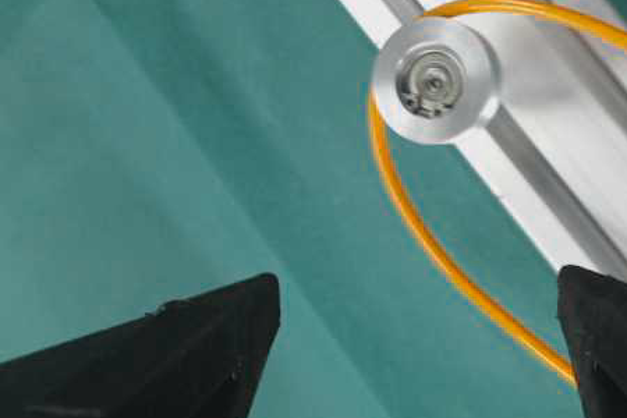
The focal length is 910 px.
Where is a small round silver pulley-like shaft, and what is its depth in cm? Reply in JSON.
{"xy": [434, 84], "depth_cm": 23.6}
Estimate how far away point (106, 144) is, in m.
0.35
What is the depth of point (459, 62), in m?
0.23
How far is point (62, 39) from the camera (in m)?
0.35
